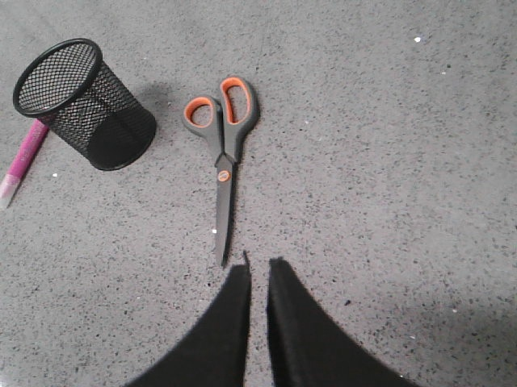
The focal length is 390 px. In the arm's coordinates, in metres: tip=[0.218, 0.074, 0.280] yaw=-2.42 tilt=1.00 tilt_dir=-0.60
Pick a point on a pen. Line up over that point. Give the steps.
Pen: pixel (33, 140)
Spot straight below the gripper: (359, 373)
Gap right in the picture ≈ -0.325 m
Gap up in the picture ≈ 0.268 m
Picture right, in the arm's axes = (cos(yaw), sin(yaw)) = (cos(-2.42), sin(-2.42)) = (-0.751, -0.661)
Picture up, in the arm's axes = (-sin(yaw), cos(yaw)) = (0.661, -0.751)
Move = gap right × picture right + gap up × picture up = -0.325 × (-0.751, -0.661) + 0.268 × (0.661, -0.751) = (0.421, 0.014) m
Target = tip + move = (0.218, 0.074) + (0.421, 0.014) = (0.639, 0.088) m
Length of the move = √(0.421² + 0.014²) = 0.421 m
Lined up before the move (within 0.02 m)? 0.421 ≥ 0.02, so no
